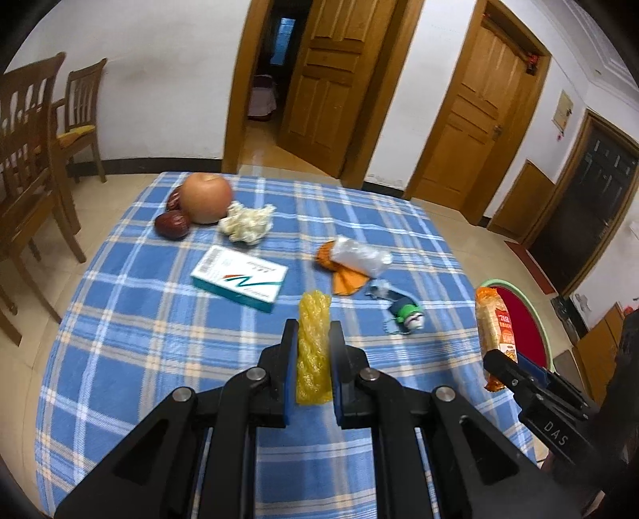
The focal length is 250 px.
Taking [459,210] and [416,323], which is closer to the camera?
[416,323]

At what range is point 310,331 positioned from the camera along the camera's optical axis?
115 mm

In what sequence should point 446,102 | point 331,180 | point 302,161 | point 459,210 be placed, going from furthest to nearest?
point 459,210 → point 302,161 → point 331,180 → point 446,102

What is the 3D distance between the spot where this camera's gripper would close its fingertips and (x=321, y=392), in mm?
38

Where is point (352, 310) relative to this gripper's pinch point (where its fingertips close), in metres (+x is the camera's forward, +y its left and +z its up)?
(0.129, -0.039, -0.015)

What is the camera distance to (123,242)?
245mm

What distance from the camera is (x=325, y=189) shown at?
44.4 cm

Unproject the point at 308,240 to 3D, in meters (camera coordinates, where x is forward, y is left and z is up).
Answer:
(0.326, 0.010, 0.031)

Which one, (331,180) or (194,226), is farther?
(331,180)

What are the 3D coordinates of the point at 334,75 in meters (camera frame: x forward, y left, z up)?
(1.467, -0.139, 1.442)

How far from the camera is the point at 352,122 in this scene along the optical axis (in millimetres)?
1564

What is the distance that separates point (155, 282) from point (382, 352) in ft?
0.81

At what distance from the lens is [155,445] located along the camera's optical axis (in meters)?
0.04

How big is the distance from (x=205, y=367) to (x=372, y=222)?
33.1 centimetres

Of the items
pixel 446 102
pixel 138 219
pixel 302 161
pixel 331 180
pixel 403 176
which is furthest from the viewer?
pixel 302 161

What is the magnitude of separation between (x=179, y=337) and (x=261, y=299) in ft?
0.28

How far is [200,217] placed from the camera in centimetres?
28.4

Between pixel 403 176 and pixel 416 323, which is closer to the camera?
pixel 416 323

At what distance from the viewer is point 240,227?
26.3 cm

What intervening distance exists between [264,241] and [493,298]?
0.27 meters

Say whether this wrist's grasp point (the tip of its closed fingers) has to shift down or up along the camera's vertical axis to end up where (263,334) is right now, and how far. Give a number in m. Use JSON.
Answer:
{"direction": "down", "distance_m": 0.030}

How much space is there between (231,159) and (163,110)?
60.7 cm

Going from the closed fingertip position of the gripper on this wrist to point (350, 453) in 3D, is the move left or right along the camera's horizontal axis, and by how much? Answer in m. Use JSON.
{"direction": "right", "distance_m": 0.027}

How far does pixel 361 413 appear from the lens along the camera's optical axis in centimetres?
6.4

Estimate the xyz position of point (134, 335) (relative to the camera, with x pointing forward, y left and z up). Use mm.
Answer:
(174, 168, -66)

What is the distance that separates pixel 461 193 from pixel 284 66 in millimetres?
3186

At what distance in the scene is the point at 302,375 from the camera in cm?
10.2
